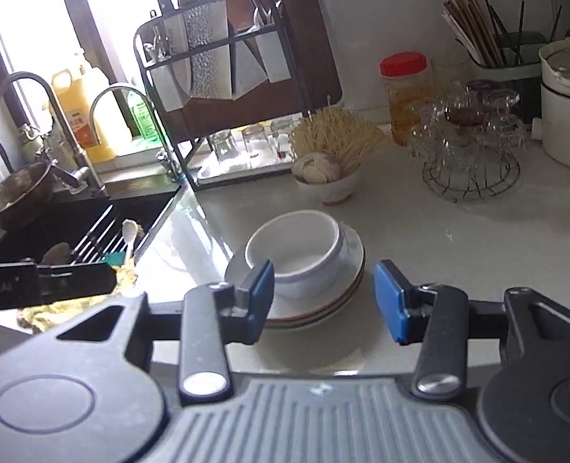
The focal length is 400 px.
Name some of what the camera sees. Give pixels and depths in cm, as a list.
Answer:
- white bowl (298, 246): 53.5 cm

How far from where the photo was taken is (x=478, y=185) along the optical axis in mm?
573

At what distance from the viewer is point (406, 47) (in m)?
0.702

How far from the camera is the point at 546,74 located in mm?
484

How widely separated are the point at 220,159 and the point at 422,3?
0.540 m

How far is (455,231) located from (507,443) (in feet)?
1.725

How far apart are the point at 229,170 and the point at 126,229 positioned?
0.969ft

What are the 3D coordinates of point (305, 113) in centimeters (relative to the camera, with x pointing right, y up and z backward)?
(3.6, 21.0, -68.6)

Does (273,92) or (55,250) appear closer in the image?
(273,92)

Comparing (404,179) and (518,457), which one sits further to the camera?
(404,179)

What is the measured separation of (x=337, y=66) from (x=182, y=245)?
473mm

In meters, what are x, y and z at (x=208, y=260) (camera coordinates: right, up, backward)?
(-0.126, -0.050, -0.646)

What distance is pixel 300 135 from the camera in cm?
66.2

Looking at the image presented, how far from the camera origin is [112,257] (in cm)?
88.8

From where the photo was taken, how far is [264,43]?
628 millimetres

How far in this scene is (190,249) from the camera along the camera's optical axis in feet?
2.239

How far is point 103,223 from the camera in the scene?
93.3 cm

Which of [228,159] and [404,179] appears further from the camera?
[228,159]
